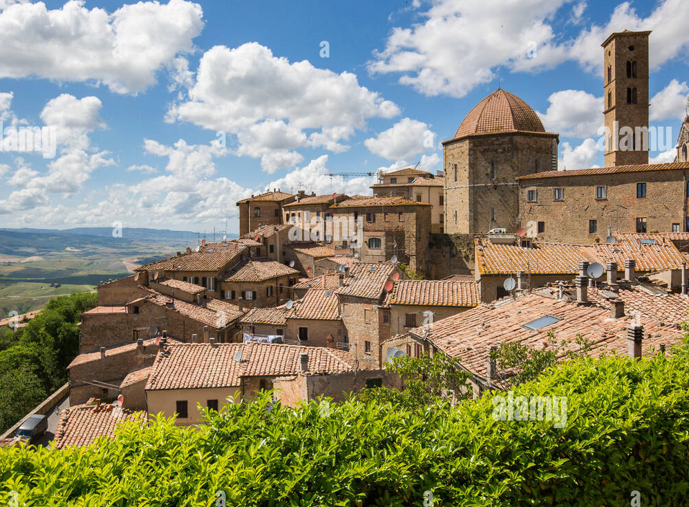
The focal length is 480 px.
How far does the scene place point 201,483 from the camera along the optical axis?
12.5ft

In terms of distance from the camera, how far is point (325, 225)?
193 ft

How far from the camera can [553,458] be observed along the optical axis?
519 cm

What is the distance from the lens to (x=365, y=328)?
26855 millimetres

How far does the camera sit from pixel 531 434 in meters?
5.06

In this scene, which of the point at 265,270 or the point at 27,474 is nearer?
the point at 27,474

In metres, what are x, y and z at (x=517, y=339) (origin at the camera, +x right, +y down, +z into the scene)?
(4.59, 2.31, 13.05)

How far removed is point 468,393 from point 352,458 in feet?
10.9

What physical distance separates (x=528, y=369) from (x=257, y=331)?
1024 inches

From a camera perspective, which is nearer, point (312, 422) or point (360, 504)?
point (360, 504)

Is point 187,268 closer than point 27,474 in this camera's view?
No

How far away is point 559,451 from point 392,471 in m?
2.08

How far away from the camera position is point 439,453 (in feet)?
15.2

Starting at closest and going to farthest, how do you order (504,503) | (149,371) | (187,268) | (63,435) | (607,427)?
(504,503) < (607,427) < (63,435) < (149,371) < (187,268)

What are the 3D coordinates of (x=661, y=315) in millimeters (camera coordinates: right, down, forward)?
(8803, 1717, 13776)

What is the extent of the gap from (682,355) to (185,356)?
18.8 metres

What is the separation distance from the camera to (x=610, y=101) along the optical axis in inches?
1999

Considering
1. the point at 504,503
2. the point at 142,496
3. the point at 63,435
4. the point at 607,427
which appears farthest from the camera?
the point at 63,435

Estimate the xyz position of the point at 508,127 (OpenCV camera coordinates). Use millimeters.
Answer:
(15384, -11797, 46255)

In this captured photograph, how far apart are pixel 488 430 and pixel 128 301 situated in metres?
40.5

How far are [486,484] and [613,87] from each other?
181ft

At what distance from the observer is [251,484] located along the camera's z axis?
3.93 metres

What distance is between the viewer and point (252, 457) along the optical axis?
4.23m
